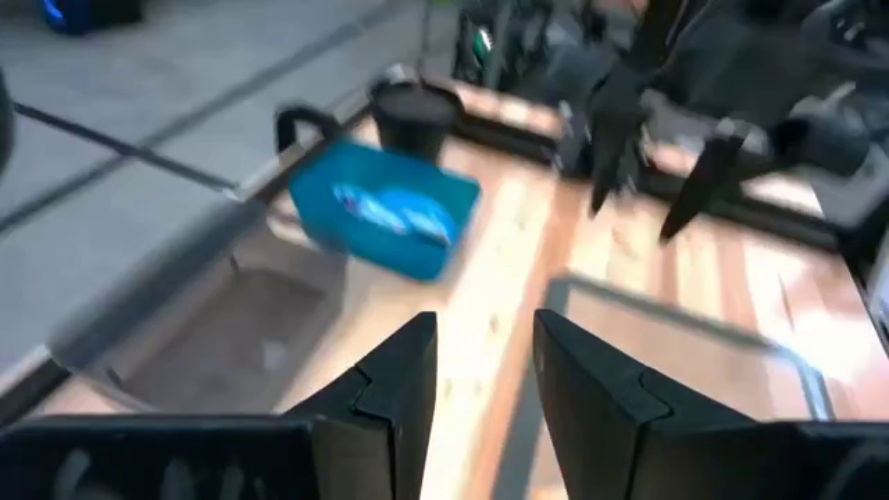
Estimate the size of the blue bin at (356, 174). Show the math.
True size ≈ 19.5 cm
Edges: (294, 175), (461, 235)
Size in the image = sqrt((461 - 294)^2 + (235 - 175)^2) = 177 px
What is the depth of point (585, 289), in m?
0.513
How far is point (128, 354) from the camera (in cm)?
36.6
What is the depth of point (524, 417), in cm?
39.0
